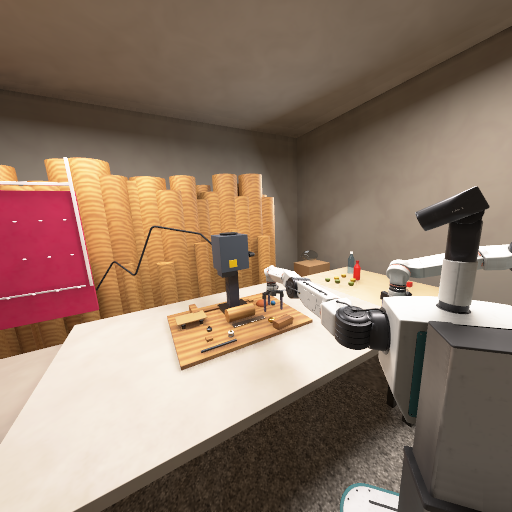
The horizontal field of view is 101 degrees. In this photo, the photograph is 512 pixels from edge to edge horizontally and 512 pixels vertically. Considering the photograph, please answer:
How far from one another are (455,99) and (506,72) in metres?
0.323

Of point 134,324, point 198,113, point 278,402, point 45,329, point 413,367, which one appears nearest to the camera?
point 413,367

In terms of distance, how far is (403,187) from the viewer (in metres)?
2.510

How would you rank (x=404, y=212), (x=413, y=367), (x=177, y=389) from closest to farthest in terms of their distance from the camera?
1. (x=413, y=367)
2. (x=177, y=389)
3. (x=404, y=212)

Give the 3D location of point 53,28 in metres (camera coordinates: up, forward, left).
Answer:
(1.665, 1.530, 1.482)

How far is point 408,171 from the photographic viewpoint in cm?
244.3

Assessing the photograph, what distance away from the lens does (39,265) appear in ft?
4.984

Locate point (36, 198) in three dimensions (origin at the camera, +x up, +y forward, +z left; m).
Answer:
(0.402, 1.460, 1.533)

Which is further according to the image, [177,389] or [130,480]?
[177,389]

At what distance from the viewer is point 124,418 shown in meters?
0.814

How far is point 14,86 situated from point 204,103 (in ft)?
6.257

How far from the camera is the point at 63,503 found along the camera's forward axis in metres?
0.575

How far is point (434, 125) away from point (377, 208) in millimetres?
988

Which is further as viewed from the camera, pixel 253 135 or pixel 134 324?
pixel 253 135

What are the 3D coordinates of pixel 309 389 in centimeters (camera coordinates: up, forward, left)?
(-60.5, 94.8, -24.3)

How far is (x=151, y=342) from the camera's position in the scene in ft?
4.290

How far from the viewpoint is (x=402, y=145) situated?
2.462m

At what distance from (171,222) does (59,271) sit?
0.976 m

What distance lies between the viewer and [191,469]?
1.270 meters

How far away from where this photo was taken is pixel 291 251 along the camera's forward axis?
4.345 metres

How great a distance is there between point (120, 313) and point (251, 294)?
4.446 feet

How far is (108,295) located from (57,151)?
1.888 meters

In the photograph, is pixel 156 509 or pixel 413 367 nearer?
pixel 413 367
